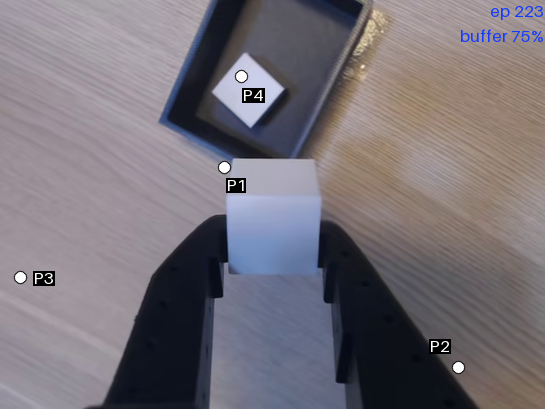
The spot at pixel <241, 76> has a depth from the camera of 151 mm.
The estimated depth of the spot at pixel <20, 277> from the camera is 182 mm.
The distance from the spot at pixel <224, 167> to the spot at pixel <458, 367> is 176 mm.
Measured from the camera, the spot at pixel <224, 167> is 166 mm away.
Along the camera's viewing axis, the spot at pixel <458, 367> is 169 mm out.
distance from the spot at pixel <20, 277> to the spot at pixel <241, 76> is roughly 181 mm
